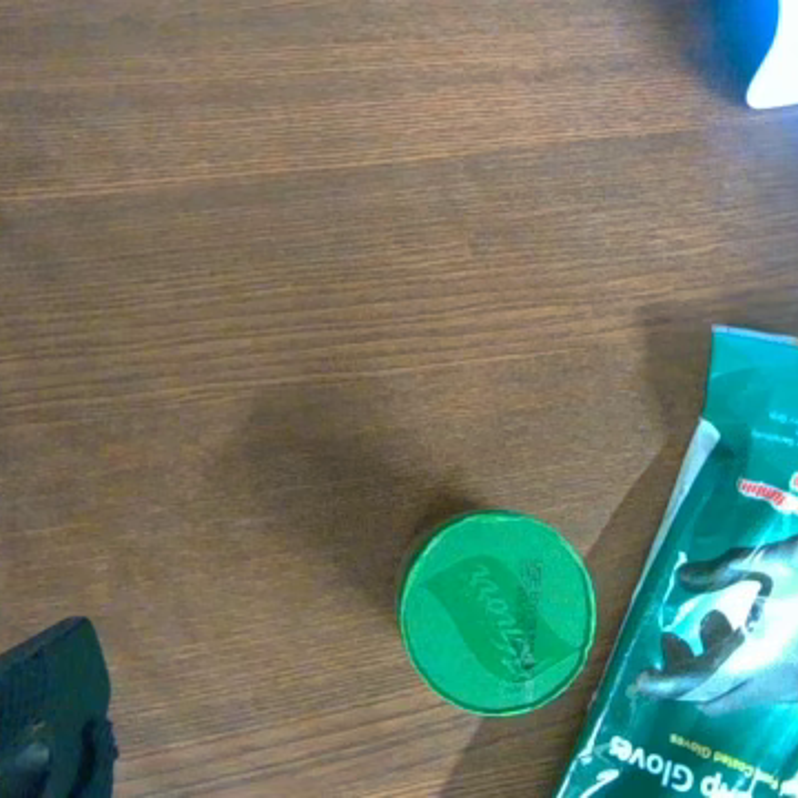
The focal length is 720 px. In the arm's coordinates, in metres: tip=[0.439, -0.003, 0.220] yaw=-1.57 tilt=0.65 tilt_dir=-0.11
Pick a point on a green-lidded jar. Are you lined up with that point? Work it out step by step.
Green-lidded jar: at (495, 586)
Going straight down, the gripper lands at: (424, 585)
Error right in the picture ≈ 0.024 m
Error up in the picture ≈ 0.000 m
Picture right, in the arm's axes = (cos(yaw), sin(yaw)) = (cos(-1.57), sin(-1.57)) = (0.001, -1.000)
Picture up, in the arm's axes = (-sin(yaw), cos(yaw)) = (1.000, 0.001)
Move = error right × picture right + error up × picture up = 0.024 × (0.001, -1.000) + 0.000 × (1.000, 0.001) = (0.000, -0.024) m
Target = tip + move = (0.439, -0.003) + (0.000, -0.024) = (0.439, -0.027) m
Distance to move = √(0.000² + (-0.024)²) = 0.024 m
Lined up (within 0.02 m)? 0.024 ≥ 0.02, so no
